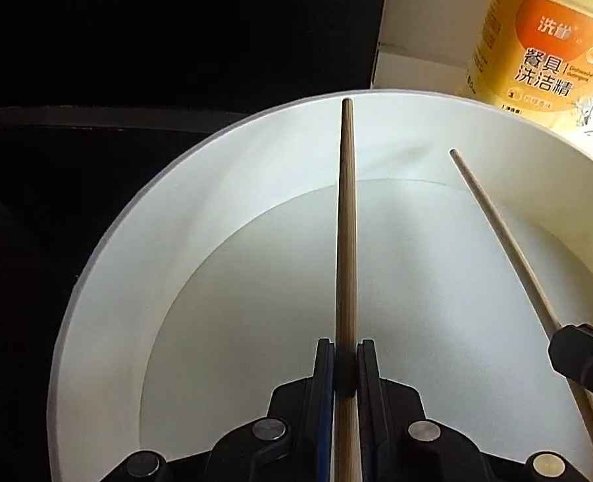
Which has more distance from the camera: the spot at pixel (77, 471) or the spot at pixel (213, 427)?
the spot at pixel (213, 427)

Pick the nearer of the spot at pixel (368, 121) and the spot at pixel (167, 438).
the spot at pixel (167, 438)

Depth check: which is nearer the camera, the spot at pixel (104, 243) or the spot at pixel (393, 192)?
the spot at pixel (104, 243)

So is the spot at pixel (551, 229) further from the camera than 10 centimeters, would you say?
yes

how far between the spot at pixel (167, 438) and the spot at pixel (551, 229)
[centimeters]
~23.5 centimeters

